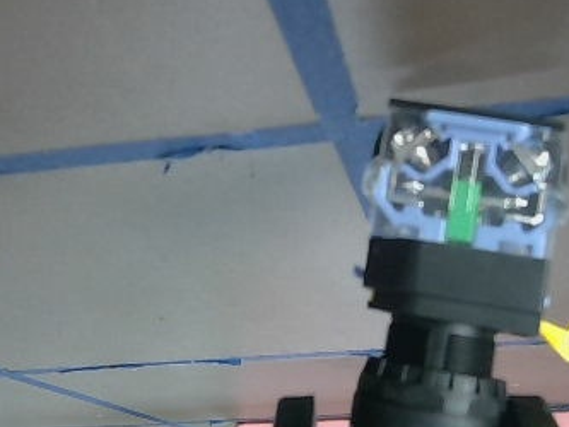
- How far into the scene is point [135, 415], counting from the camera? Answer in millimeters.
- 627 millimeters or so.
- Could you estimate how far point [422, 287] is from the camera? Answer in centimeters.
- It's roughly 13.1 centimeters from the lens.
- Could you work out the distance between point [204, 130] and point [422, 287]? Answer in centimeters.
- That's roughly 7.4 centimeters.
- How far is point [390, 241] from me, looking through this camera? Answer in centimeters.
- That's 13.7 centimeters.
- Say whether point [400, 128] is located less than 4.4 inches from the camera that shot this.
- nope
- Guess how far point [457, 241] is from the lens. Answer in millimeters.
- Estimated at 133 millimeters.
